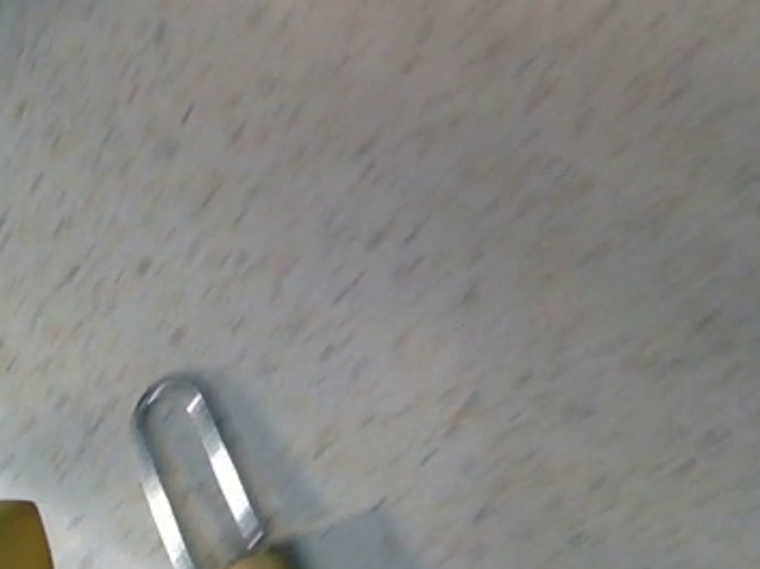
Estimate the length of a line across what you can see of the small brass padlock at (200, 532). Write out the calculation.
Real size ≈ 2.8 cm
Endpoints: (165, 548), (253, 509)
Size in pixels = √((253 − 165)² + (548 − 509)²) = 96 px
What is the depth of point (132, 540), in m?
0.240
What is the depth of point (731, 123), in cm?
23.5
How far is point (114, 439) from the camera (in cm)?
24.5
